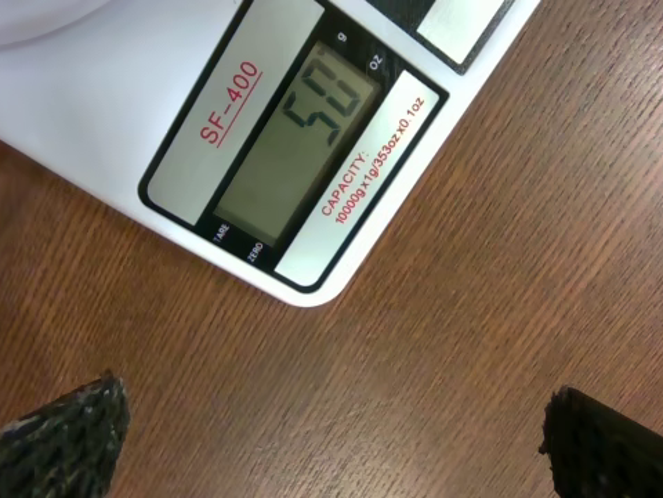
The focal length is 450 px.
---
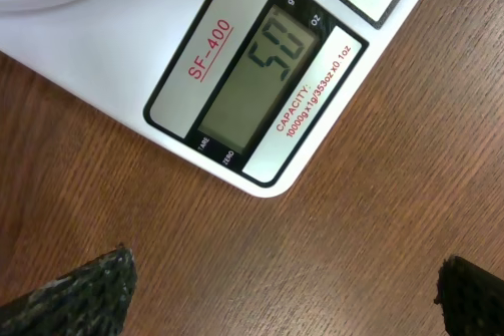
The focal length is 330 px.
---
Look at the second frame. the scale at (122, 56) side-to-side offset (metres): 0.058 to the left
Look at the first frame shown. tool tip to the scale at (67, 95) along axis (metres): 0.043
